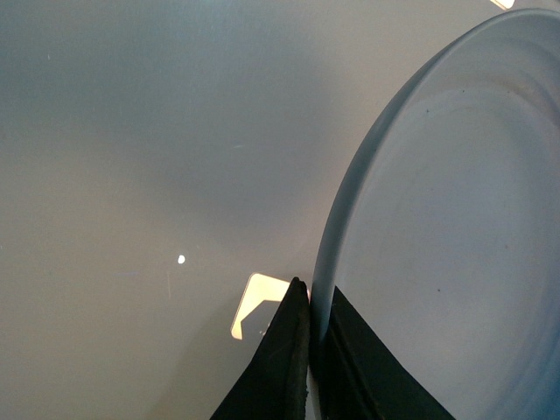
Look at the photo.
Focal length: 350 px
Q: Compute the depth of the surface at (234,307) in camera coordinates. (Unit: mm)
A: 312
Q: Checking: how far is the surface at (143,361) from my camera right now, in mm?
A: 290
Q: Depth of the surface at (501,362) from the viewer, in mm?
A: 174
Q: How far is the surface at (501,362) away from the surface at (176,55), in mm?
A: 311
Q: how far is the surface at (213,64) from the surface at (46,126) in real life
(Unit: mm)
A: 141
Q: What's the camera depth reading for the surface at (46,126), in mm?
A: 263
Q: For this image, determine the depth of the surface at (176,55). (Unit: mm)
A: 291
